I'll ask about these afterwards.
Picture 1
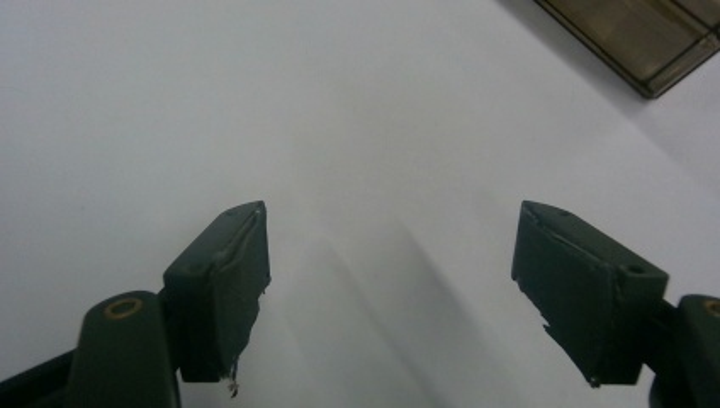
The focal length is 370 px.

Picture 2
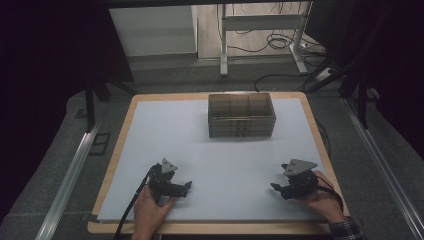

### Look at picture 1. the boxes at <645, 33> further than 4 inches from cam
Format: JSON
{"value": true}

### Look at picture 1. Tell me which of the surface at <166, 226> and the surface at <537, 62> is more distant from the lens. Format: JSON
{"value": "surface at <537, 62>"}

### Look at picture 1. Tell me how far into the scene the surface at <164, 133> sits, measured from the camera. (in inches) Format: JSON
{"value_in": 5.3}

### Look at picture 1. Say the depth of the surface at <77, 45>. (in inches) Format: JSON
{"value_in": 5.6}

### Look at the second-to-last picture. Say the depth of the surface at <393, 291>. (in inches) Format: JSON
{"value_in": 5.1}

